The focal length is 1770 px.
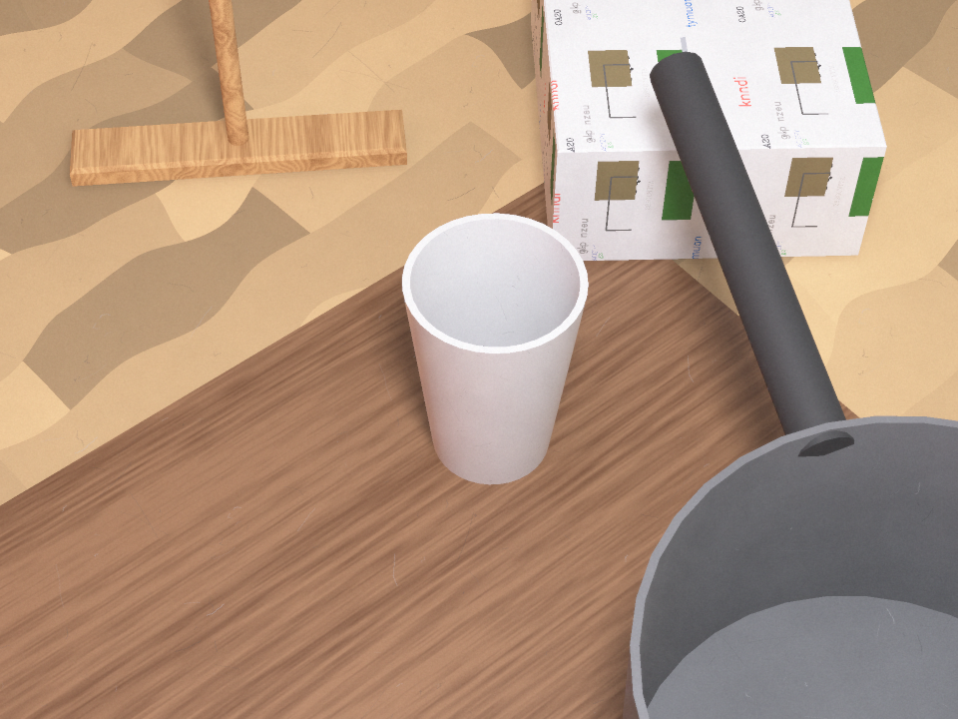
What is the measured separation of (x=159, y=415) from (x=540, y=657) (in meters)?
0.199

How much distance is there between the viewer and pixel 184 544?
718 mm

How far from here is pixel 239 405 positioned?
2.500 ft

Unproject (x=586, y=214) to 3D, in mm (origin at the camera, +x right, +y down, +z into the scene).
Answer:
(48, -65, 791)

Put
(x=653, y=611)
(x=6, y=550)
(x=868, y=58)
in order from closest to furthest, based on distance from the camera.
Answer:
(x=653, y=611), (x=6, y=550), (x=868, y=58)

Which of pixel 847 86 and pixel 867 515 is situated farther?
pixel 847 86

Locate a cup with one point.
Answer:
[493,307]

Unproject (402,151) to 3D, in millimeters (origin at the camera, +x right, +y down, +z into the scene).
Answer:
(-37, -100, 847)

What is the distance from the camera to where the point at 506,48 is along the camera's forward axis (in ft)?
2.983

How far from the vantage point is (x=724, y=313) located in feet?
2.617

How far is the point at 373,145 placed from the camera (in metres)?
0.847

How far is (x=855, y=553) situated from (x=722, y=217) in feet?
0.459

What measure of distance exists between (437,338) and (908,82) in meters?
0.359

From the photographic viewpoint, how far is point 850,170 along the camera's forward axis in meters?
0.775

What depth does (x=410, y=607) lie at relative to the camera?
0.700 metres

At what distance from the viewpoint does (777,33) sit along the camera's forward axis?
0.809 meters

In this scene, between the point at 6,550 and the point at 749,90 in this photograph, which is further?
the point at 749,90

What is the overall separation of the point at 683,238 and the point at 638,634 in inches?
11.25
